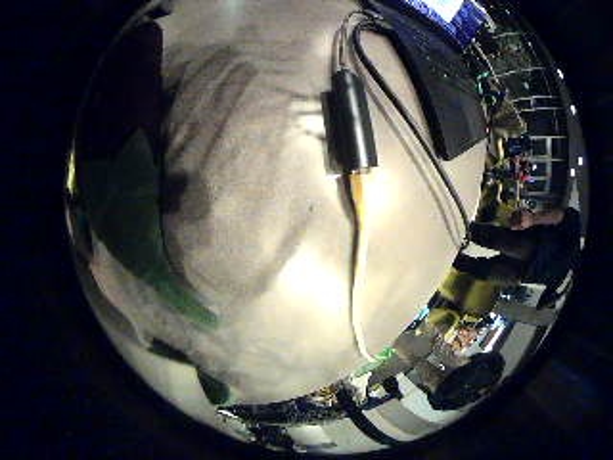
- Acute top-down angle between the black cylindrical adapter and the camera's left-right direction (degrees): 79
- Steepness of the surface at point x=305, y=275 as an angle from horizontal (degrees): 0
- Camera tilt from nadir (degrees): 20
